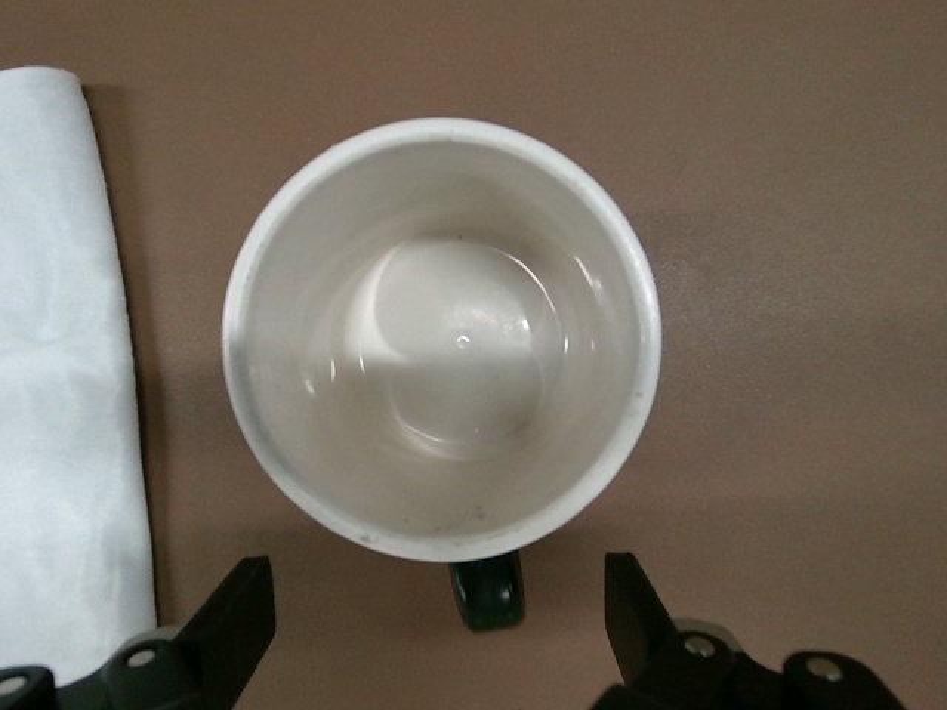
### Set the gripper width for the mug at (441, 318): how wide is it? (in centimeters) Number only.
9.4

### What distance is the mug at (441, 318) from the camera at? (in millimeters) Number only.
205

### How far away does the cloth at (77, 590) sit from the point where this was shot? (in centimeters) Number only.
20.7

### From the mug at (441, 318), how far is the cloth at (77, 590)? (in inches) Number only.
6.6

